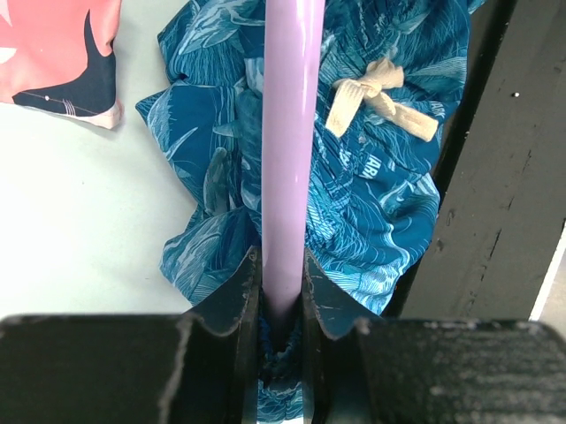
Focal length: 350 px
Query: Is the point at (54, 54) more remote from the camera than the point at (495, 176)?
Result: no
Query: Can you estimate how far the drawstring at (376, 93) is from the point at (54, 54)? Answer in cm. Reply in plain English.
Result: Roughly 23.0 cm.
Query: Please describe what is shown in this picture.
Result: The picture shows a black gripper holding a smooth, light purple cylindrical object above a crumpled blue patterned fabric with a knotted cream-coloured tie, with a pink and dark navy item lying on a white surface at the upper left and a dark, worn-looking surface at the right.
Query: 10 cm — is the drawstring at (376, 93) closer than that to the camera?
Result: no
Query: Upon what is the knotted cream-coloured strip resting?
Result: On the blue patterned fabric.
